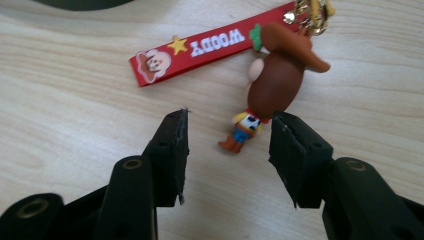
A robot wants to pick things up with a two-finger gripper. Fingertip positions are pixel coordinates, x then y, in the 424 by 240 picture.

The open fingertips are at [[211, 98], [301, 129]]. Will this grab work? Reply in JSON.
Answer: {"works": true}

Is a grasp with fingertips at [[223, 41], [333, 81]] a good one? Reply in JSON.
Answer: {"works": true}

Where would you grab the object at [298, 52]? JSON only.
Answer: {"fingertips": [[219, 55], [314, 112]]}

